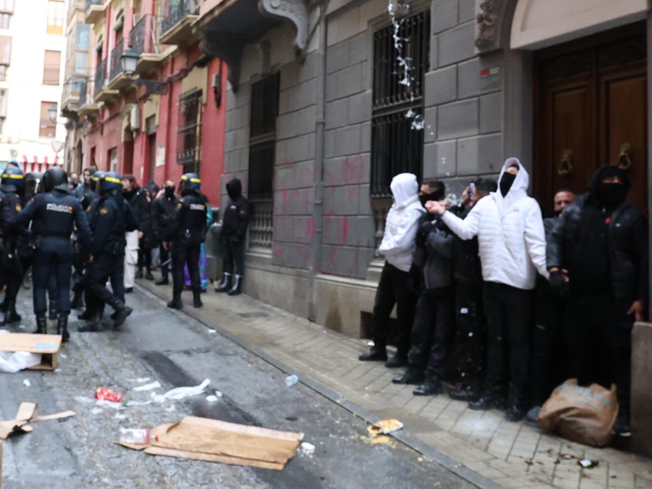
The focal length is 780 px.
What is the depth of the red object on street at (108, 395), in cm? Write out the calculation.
Opposite edges: (94, 393), (123, 397)
Real size ~ 24.9 cm
Size in the image = sqrt((123 - 94)**2 + (397 - 393)**2) = 29 px
Distance = focal length * real size / size in the image = 780 * 24.9 / 29 = 669.7 cm
